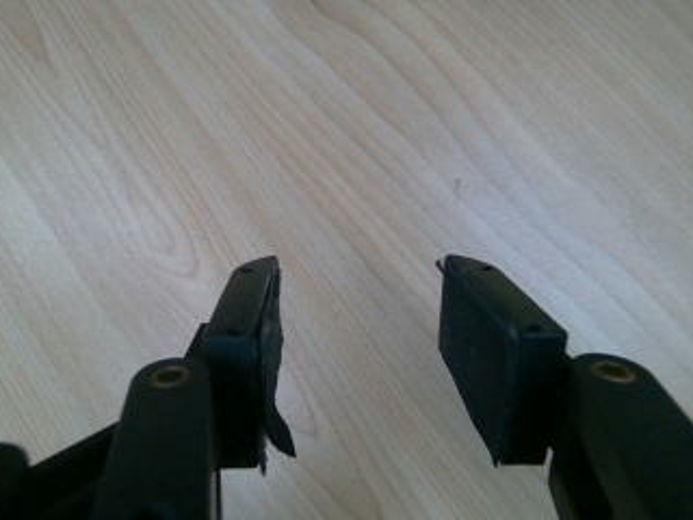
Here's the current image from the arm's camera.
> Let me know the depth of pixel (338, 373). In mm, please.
175 mm
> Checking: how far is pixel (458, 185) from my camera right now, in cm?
18.7 cm
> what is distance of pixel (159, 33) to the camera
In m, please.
0.200 m
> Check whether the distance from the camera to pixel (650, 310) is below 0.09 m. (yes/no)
no
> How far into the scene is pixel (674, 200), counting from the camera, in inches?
7.3 in
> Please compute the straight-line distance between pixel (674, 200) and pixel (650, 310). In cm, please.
4.4 cm
